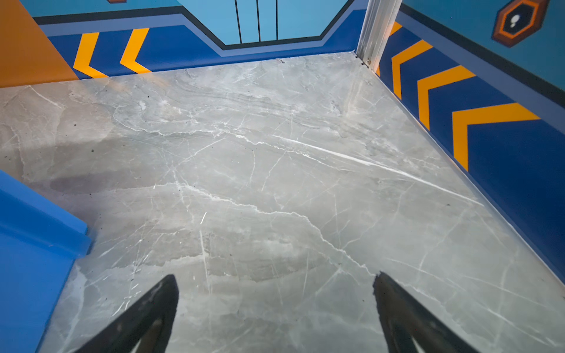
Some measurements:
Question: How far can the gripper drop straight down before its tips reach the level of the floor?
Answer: 7.2 cm

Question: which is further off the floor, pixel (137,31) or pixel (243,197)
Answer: pixel (137,31)

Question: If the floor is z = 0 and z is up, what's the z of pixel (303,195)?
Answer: 0.0 cm

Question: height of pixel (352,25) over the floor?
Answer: 2.8 cm

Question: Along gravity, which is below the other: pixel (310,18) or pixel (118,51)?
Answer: pixel (118,51)

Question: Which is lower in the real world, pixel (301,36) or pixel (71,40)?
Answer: pixel (301,36)

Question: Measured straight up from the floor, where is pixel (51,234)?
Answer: 3.9 cm

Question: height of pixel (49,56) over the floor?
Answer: 2.4 cm

